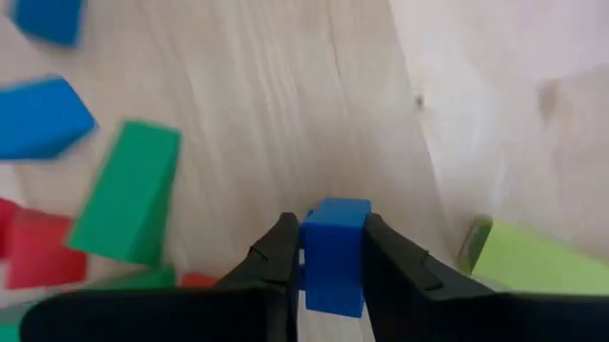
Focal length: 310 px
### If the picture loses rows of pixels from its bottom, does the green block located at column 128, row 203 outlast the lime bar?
yes

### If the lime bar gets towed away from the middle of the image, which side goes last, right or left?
left

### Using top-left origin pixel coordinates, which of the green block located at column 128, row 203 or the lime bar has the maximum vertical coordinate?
the lime bar

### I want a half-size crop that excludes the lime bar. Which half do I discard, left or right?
right

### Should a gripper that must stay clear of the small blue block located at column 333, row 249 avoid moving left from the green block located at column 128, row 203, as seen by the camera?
no

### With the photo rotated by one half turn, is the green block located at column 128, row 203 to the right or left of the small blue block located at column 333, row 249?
right

